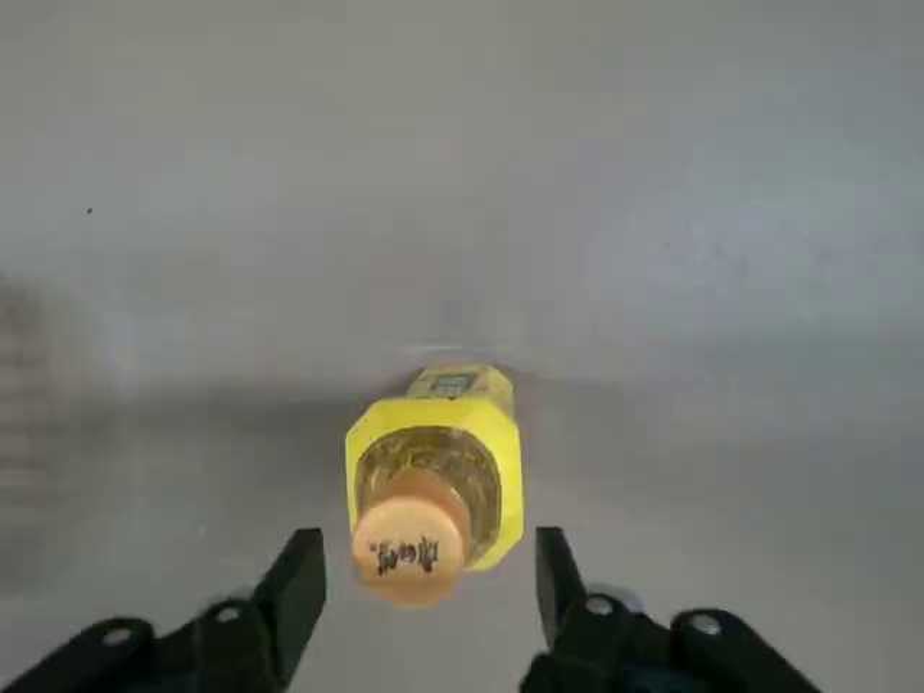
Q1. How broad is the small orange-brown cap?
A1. 2.8 cm

